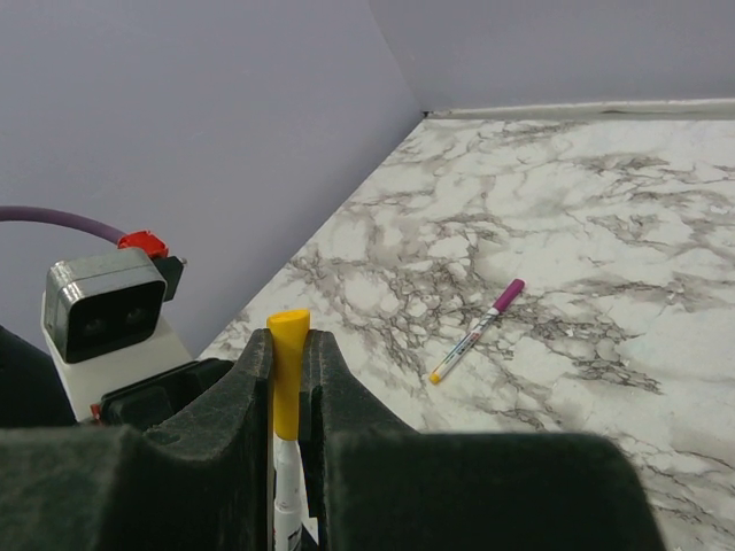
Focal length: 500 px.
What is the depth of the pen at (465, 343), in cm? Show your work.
Physical size ≈ 14.2 cm
Edge pixels: (431, 382), (521, 281)
Apparent size = √((521 − 431)² + (382 − 281)²) = 135 px
Depth = focal length × physical size ÷ apparent size = 500 × 14.2 ÷ 135 = 52.6 cm
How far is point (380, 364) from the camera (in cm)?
55.6
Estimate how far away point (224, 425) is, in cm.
7.8
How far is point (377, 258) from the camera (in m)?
0.69
